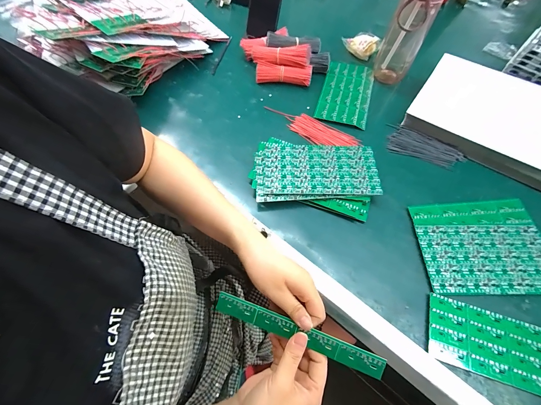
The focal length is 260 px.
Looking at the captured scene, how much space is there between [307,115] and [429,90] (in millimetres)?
358

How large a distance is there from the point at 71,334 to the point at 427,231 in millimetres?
441

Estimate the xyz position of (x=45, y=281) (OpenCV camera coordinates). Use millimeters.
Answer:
(-146, 51, 166)

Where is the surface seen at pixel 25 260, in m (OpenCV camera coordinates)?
(-0.151, 0.036, 0.158)

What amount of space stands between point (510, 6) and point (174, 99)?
38.75 inches

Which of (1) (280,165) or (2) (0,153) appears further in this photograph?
(1) (280,165)

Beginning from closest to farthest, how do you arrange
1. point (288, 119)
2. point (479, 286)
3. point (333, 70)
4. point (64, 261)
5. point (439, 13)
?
point (64, 261), point (479, 286), point (288, 119), point (333, 70), point (439, 13)

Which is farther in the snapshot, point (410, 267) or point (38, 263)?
point (410, 267)

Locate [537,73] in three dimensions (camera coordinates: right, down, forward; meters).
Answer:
(0.565, -0.273, 0.544)

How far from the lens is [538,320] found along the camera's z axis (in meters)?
0.340

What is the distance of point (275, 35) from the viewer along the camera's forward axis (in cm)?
54.8

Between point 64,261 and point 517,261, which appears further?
point 517,261

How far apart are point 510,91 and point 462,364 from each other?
574mm

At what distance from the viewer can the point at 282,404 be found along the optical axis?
0.255 metres

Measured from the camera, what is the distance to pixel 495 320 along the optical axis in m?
0.338

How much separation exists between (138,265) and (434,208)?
0.430 m

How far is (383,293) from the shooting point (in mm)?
361

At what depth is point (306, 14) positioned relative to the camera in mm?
919

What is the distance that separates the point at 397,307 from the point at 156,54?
62.2 centimetres

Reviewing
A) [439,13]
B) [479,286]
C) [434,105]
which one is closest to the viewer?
[479,286]

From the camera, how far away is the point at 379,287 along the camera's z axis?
1.202ft

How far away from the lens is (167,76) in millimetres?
567

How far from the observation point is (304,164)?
0.435 metres
